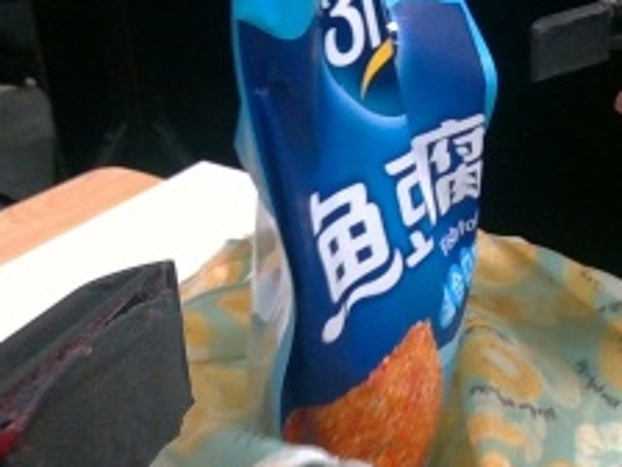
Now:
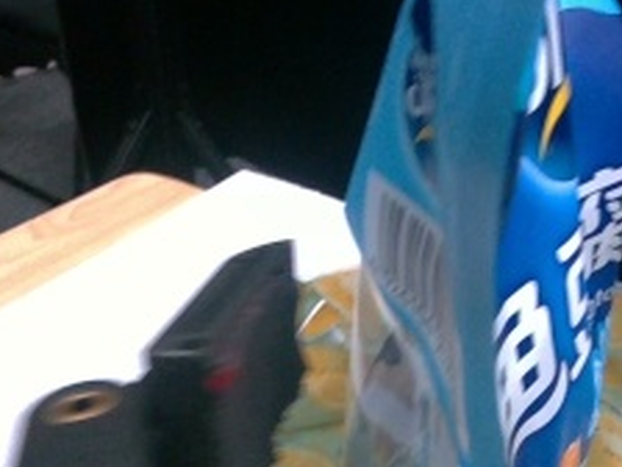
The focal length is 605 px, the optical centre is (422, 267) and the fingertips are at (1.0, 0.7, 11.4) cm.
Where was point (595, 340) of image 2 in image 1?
[457, 258]
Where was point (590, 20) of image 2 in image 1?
[432, 7]
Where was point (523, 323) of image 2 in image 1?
[354, 212]
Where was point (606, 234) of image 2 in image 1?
[459, 174]
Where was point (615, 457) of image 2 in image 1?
[489, 364]
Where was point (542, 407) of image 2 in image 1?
[378, 278]
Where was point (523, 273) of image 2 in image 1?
[350, 176]
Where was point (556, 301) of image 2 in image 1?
[387, 202]
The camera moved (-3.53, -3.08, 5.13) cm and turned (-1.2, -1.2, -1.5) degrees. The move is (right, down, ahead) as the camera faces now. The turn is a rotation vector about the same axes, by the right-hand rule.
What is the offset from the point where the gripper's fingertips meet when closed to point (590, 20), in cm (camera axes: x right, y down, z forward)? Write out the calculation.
Same point in image 1: (432, 7)
Lens distortion: small
Corrected for the turn = (432, 7) rotated by (1.2, 1.2, 1.5) degrees = (452, -8)
Shift in x = 452 - 590 = -138 px
Pixels from centre = 452 - 422 = 30 px
Depth = (focal length * move right - pixels from centre * move ahead) / shift = (605 * (-3.53) - 30 * 5.13) / (-138) = (-2135.65 - 153.9) / (-138) = -2289.55 / (-138) = 16.6 cm
Right of the camera = (x - centre x) * depth / focal length = (590 - 422) * 16.6 / 605 = 4.6 cm
Down from the camera = (y - centre y) * depth / focal length = (20 - 267) * 16.6 / 605 = -6.8 cm
Offset = (right, down, depth) - fingertips = (4.6, -6.8, 16.6) - (1.0, 0.7, 11.4) = (3.6, -7.5, 5.2) cm
If I closed now, would that point be between the fingertips? no
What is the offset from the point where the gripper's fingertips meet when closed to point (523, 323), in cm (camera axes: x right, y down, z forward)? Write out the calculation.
Same point in image 1: (354, 212)
Lens distortion: small
Corrected for the turn = (354, 212) rotated by (1.2, 1.2, 1.5) degrees = (368, 198)
Shift in x = 368 - 523 = -155 px
Pixels from centre = 368 - 422 = -54 px
Depth = (focal length * move right - pixels from centre * move ahead) / shift = (605 * (-3.53) - (-54) * 5.13) / (-155) = (-2135.65 - (-277.02)) / (-155) = -1858.63 / (-155) = 12.0 cm
Right of the camera = (x - centre x) * depth / focal length = (523 - 422) * 12.0 / 605 = 2.0 cm
Down from the camera = (y - centre y) * depth / focal length = (323 - 267) * 12.0 / 605 = 1.1 cm
Offset = (right, down, depth) - fingertips = (2.0, 1.1, 12.0) - (1.0, 0.7, 11.4) = (1.0, 0.4, 0.6) cm
If I closed now, would that point be between the fingertips? maybe
